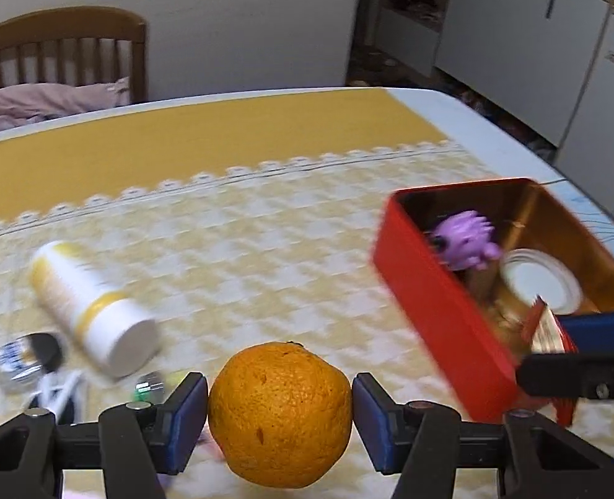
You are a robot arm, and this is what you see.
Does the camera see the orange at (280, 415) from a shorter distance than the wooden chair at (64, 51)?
yep

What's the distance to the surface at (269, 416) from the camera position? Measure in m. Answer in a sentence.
The surface at (269, 416) appears at a camera distance of 0.135 metres.

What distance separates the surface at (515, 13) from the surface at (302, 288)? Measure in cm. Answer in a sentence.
The estimated distance from the surface at (302, 288) to the surface at (515, 13) is 227.0 centimetres.

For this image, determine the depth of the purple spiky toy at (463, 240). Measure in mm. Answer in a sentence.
The purple spiky toy at (463, 240) lies at roughly 343 millimetres from the camera.

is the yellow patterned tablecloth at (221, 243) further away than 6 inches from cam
yep

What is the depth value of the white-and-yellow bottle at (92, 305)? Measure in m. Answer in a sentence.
The white-and-yellow bottle at (92, 305) appears at a camera distance of 0.256 metres.

